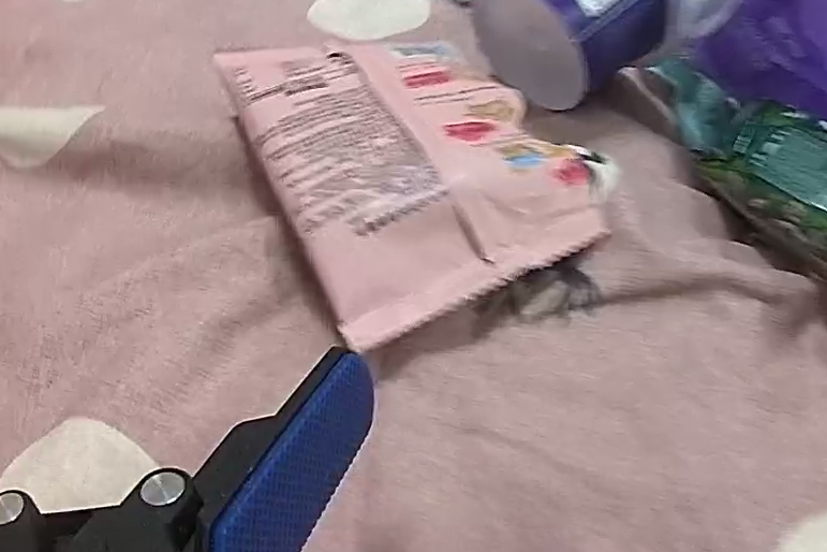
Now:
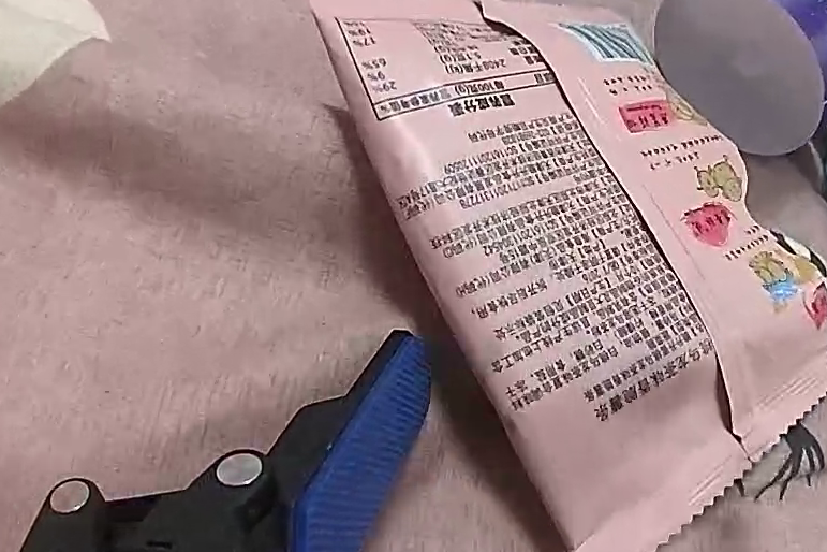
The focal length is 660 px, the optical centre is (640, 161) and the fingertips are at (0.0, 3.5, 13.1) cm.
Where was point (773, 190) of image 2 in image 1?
[593, 132]
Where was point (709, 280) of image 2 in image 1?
[454, 158]
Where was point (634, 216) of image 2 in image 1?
[398, 128]
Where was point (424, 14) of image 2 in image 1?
[285, 57]
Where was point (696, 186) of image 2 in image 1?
[465, 113]
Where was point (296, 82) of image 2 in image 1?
[217, 111]
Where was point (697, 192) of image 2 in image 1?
[464, 116]
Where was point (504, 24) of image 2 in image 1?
[338, 53]
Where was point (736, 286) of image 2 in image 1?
[478, 160]
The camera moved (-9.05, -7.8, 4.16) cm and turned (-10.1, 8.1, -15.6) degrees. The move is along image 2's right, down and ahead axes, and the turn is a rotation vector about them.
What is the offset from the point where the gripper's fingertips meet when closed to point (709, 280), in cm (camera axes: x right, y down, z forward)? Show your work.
Match in image 1: (454, 158)
Lens distortion: small
Without the rotation = (454, 158) rotated by (10.1, -8.1, 15.6) degrees = (368, -29)
Shift in x = 368 − 709 = -341 px
Pixels from centre = 368 − 640 = -272 px
Depth = (focal length × move right − pixels from centre × move ahead) / shift = (660 × (-9.05) − (-272) × 4.16) / (-341) = (-5973 − (-1131.52)) / (-341) = -4841.48 / (-341) = 14.2 cm
Right of the camera = (x − centre x) × depth / focal length = (709 − 640) × 14.2 / 660 = 1.5 cm
Down from the camera = (y − centre y) × depth / focal length = (280 − 161) × 14.2 / 660 = 2.6 cm
From the fingertips = (right, down, depth) − fingertips = (1.5, 2.6, 14.2) − (0.0, 3.5, 13.1) = (1.5, -0.9, 1.1) cm
Would closing now pinch that exact spot? maybe
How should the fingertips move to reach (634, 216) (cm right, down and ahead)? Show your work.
Match in image 1: (398, 128)
Lens distortion: small
Without the rotation = (398, 128) rotated by (10.1, -8.1, 15.6) degrees = (313, -81)
Shift in x = 313 − 634 = -321 px
Pixels from centre = 313 − 640 = -327 px
Depth = (focal length × move right − pixels from centre × move ahead) / shift = (660 × (-9.05) − (-327) × 4.16) / (-321) = (-5973 − (-1360.32)) / (-321) = -4612.68 / (-321) = 14.4 cm
Right of the camera = (x − centre x) × depth / focal length = (634 − 640) × 14.4 / 660 = -0.1 cm
Down from the camera = (y − centre y) × depth / focal length = (216 − 161) × 14.4 / 660 = 1.2 cm
From the fingertips = (right, down, depth) − fingertips = (-0.1, 1.2, 14.4) − (0.0, 3.5, 13.1) = (-0.1, -2.3, 1.3) cm
Would closing now pinch that exact spot? no
